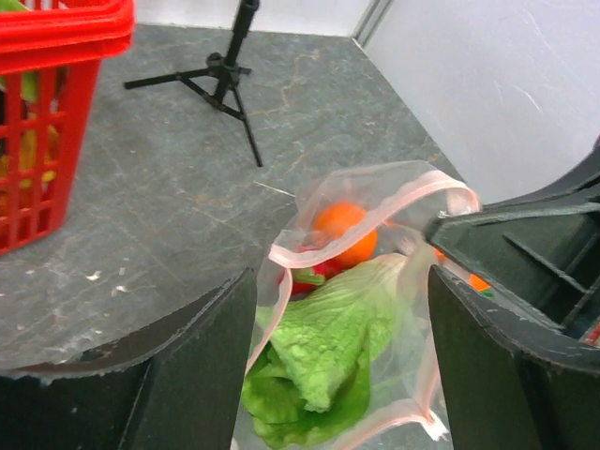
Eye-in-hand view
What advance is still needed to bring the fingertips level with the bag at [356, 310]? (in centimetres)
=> Around 4.4 centimetres.
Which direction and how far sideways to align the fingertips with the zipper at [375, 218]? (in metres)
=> Right by 0.015 metres.
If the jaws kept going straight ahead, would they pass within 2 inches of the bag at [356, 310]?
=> No.
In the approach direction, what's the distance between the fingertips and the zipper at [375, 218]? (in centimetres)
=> Around 4.2 centimetres.
